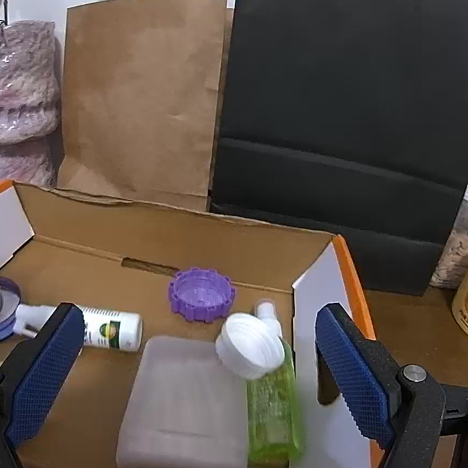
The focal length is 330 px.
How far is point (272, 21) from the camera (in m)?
0.24
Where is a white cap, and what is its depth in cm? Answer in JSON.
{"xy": [248, 344], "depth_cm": 17.4}
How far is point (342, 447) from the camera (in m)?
0.12
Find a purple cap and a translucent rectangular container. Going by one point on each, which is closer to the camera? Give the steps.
Purple cap: pixel (201, 294), depth ≈ 25.4 cm
Translucent rectangular container: pixel (184, 408), depth ≈ 14.7 cm
Depths: 14.7 < 25.4
Answer: translucent rectangular container
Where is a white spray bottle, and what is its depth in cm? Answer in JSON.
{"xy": [108, 327], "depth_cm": 20.6}
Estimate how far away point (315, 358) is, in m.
0.20
